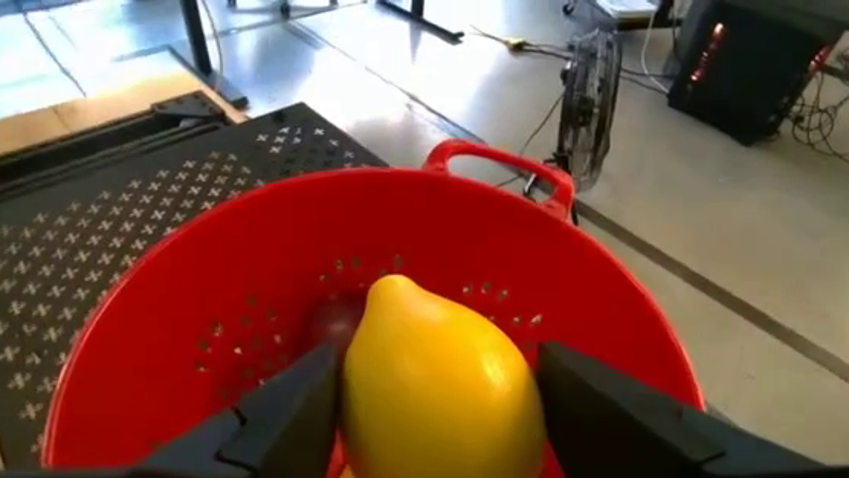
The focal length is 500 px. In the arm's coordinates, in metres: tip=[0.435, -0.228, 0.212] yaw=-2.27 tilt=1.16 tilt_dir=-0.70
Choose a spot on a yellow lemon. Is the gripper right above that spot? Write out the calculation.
Yellow lemon: pixel (435, 400)
Going straight down, the gripper lands at: (447, 360)
Error right in the picture ≈ -0.004 m
Error up in the picture ≈ -0.017 m
Picture right, in the arm's axes = (cos(yaw), sin(yaw)) = (cos(-2.27), sin(-2.27)) = (-0.644, -0.765)
Picture up, in the arm's axes = (-sin(yaw), cos(yaw)) = (0.765, -0.644)
Move = error right × picture right + error up × picture up = -0.004 × (-0.644, -0.765) + (-0.017) × (0.765, -0.644) = (-0.010, 0.014) m
Target = tip + move = (0.435, -0.228) + (-0.010, 0.014) = (0.425, -0.214) m
Length of the move = √((-0.010)² + 0.014²) = 0.017 m
Lined up (within 0.02 m)? 0.017 < 0.02, so yes
